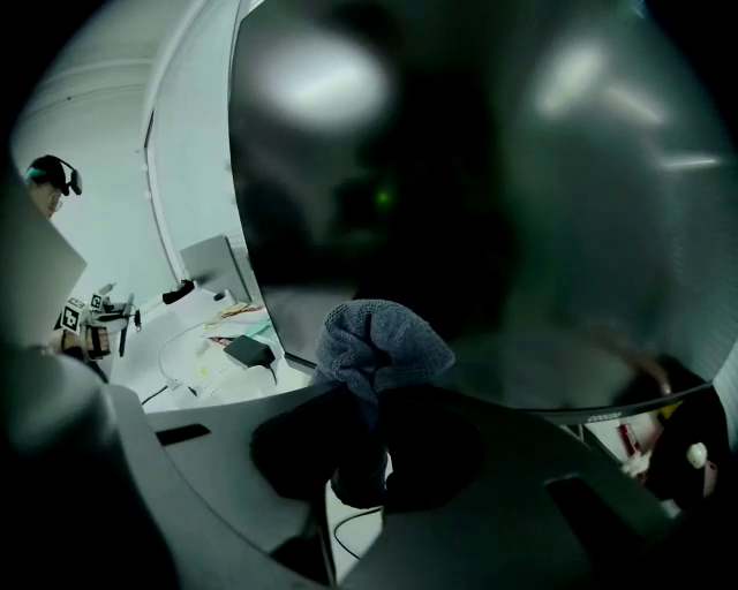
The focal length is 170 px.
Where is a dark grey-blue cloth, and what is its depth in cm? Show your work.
Pixel: (375, 347)
Opposite edges: (321, 330), (440, 375)
Span in the image = √((440 - 321)² + (375 - 330)²) = 127 px
Physical span ≈ 7.4 cm
Distance = focal length · physical span / span in the image = 170 · 7.4 / 127 = 9.9 cm
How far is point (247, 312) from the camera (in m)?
0.48
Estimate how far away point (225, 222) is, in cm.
43.3
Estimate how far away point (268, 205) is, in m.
0.10
